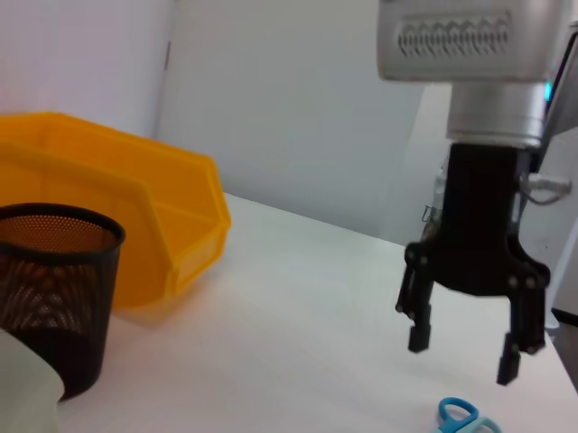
Prompt: For this photo, is point (489, 265) or point (277, 373) closer to the camera? Reply in plain English.
Response: Of point (489, 265) and point (277, 373), the camera is closer to point (489, 265).

Prompt: What distance separates point (124, 110) from the camera in centimeters? A rough figure will do. Reply in plain English.
Response: Measured from the camera, point (124, 110) is 77 centimetres away.

Prompt: farther from camera: point (349, 170) than point (211, 278)? Yes or no?
Response: Yes.

